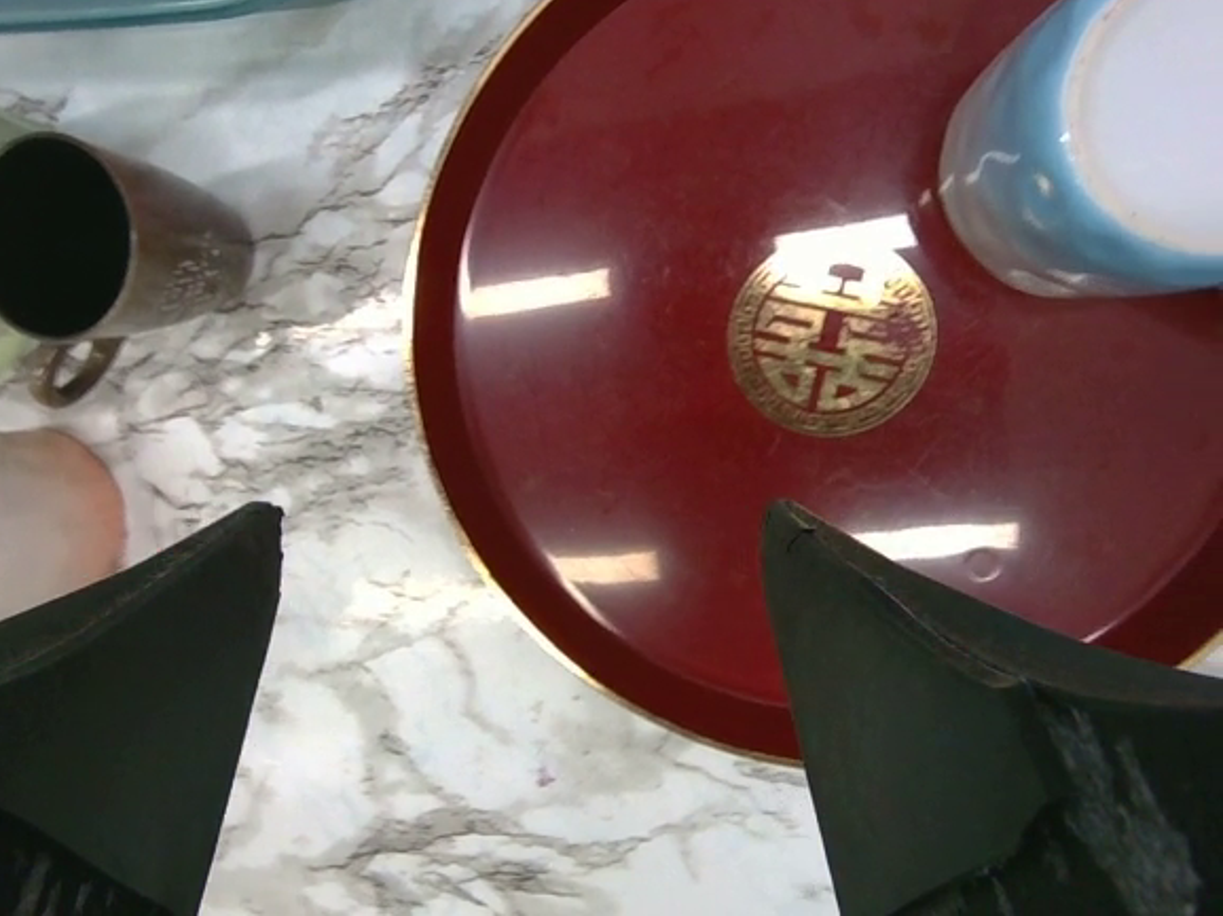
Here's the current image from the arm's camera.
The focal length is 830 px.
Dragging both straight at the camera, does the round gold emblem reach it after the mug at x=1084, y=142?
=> yes
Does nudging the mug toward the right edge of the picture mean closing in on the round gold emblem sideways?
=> no
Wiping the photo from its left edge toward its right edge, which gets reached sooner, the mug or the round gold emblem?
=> the round gold emblem
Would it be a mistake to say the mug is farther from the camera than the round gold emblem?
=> yes
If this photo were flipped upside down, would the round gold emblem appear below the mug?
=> no
